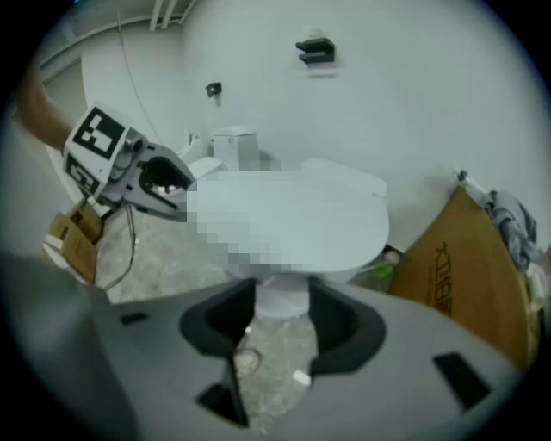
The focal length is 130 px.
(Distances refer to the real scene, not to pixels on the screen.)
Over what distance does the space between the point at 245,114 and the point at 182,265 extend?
51.45 inches

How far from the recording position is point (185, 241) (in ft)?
2.951

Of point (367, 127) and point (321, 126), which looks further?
point (321, 126)

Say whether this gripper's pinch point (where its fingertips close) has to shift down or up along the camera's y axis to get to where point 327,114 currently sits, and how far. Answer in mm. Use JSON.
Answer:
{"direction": "up", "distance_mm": 610}

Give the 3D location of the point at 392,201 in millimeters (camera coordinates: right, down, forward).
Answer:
(629, -86, 579)

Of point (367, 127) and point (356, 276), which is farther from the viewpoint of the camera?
point (356, 276)

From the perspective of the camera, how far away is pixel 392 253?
0.675 metres

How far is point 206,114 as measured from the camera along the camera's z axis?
4.411 ft

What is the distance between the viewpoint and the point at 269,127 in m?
0.878

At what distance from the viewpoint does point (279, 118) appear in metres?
0.777

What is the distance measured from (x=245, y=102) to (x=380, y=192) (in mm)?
1187

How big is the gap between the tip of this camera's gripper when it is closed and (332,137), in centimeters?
79.1

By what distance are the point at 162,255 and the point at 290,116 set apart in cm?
139.3

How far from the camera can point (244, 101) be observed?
86.4 centimetres

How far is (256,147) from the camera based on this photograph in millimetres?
861

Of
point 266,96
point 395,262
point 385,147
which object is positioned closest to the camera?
point 385,147

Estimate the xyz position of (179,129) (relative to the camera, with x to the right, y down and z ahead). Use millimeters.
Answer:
(-1544, -1361, 1502)

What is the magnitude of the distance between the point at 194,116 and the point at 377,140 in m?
2.492

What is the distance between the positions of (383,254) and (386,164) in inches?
24.25

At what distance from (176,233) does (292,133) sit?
123.5 centimetres

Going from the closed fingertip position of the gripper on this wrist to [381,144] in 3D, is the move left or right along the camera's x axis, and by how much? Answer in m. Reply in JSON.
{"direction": "right", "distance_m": 0.507}

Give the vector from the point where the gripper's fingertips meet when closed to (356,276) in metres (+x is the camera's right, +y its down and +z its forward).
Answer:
(0.484, 0.313, 0.569)

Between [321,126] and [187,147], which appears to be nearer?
[321,126]

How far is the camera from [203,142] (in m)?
1.372

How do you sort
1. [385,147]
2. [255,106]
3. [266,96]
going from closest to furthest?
[385,147], [266,96], [255,106]

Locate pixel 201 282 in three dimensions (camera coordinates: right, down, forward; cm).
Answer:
(-46.9, 40.1, 67.7)

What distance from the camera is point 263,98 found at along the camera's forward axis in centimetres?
75.4
